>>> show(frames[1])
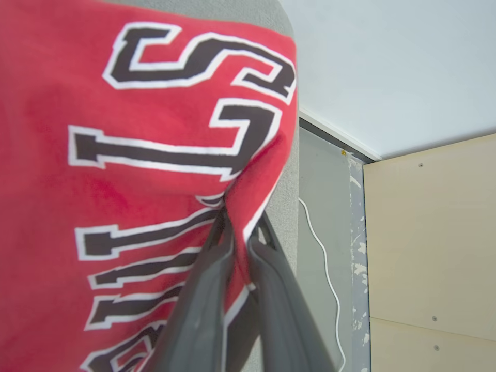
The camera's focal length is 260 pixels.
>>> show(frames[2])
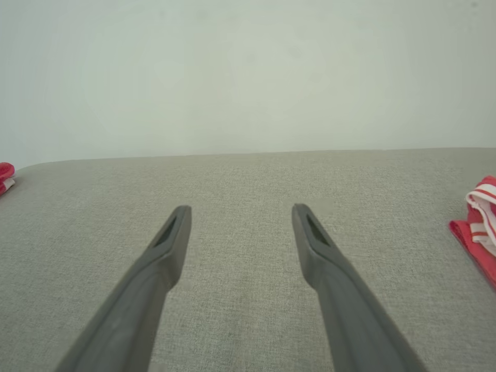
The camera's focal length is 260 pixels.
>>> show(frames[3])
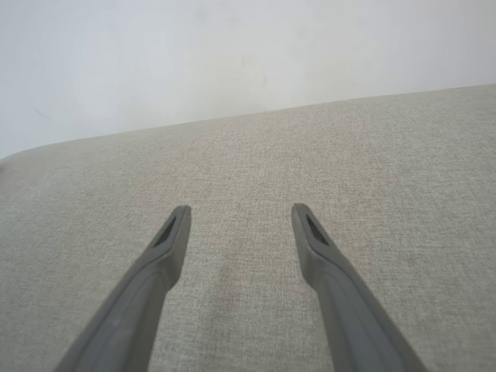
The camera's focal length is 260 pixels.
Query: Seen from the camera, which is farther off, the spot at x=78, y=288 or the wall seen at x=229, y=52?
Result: wall seen at x=229, y=52
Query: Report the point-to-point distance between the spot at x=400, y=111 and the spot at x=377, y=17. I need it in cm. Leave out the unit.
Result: 24.3
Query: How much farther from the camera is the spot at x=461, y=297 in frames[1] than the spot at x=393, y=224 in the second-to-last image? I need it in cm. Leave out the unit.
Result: 42.2
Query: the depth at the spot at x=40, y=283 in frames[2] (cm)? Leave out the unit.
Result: 23.2
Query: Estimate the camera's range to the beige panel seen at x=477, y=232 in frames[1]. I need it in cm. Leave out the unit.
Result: 66.6
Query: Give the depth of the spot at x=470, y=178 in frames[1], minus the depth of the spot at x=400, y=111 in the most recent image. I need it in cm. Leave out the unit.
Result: 44.9
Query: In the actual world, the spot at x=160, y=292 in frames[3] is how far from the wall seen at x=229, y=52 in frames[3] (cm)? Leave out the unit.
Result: 48.6
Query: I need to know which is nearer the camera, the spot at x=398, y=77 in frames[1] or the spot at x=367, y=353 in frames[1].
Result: spot at x=398, y=77 in frames[1]
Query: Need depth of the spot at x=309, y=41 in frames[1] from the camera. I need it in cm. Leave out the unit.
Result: 51.6
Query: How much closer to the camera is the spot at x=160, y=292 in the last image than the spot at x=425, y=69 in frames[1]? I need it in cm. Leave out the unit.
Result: 46.7
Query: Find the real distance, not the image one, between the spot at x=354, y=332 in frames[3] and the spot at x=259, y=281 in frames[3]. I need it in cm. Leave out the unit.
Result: 7.6
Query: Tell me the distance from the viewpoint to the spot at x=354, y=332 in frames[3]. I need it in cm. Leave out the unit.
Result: 5.7
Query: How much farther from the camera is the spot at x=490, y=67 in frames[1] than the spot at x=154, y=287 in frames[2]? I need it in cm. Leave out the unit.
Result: 44.3
